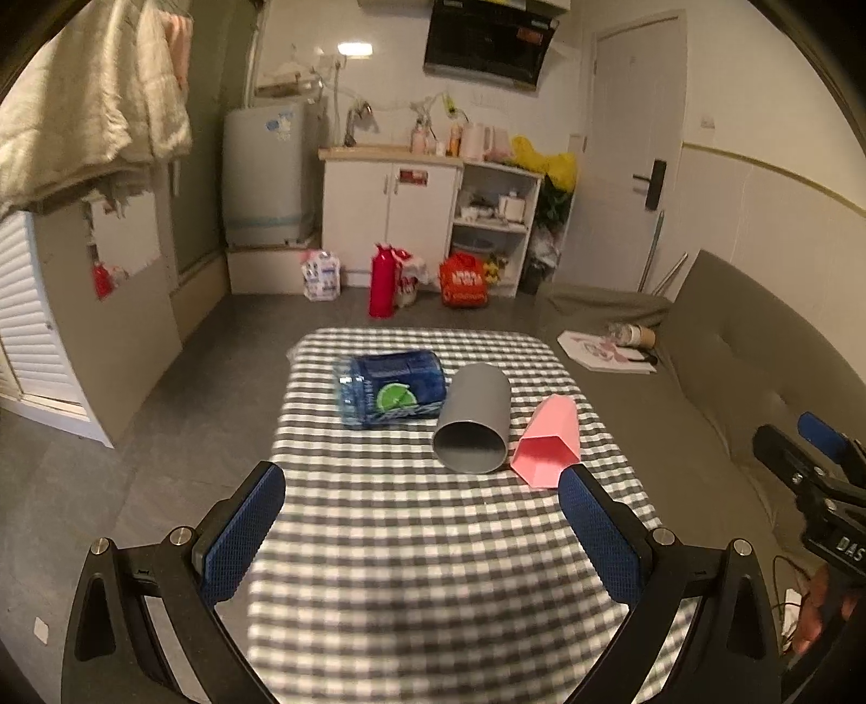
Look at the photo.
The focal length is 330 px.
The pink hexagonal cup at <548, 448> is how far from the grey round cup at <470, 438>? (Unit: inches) They're about 3.3 in apart.
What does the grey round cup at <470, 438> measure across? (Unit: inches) Around 2.6 in, I'd say.
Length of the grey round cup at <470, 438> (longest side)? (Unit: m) Approximately 0.113 m.
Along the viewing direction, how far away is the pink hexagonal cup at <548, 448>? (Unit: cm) 32.0 cm.
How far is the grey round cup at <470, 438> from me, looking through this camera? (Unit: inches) The grey round cup at <470, 438> sits about 13.7 in away.
